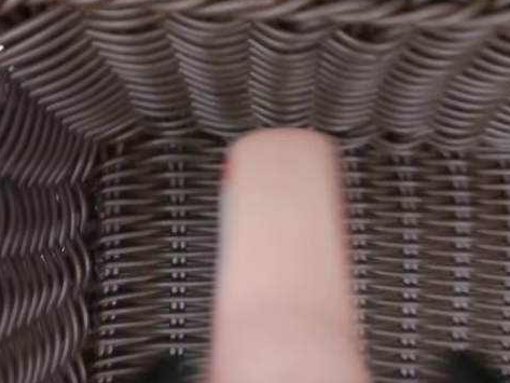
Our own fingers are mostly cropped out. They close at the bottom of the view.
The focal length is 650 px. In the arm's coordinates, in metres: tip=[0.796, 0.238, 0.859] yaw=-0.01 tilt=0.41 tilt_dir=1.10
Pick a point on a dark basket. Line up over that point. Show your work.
Dark basket: at (468, 197)
Where the gripper would land: (242, 285)
Error right in the picture ≈ 0.085 m
Error up in the picture ≈ 0.031 m
Picture right, in the arm's axes = (cos(yaw), sin(yaw)) = (cos(-0.01), sin(-0.01)) = (1.000, -0.010)
Picture up, in the arm's axes = (-sin(yaw), cos(yaw)) = (0.010, 1.000)
Move = error right × picture right + error up × picture up = 0.085 × (1.000, -0.010) + 0.031 × (0.010, 1.000) = (0.085, 0.030) m
Goal = tip + move = (0.796, 0.238) + (0.085, 0.030) = (0.881, 0.268) m
Distance to move = √(0.085² + 0.030²) = 0.090 m
Lined up before the move (within 0.02 m)? 0.090 ≥ 0.02, so no
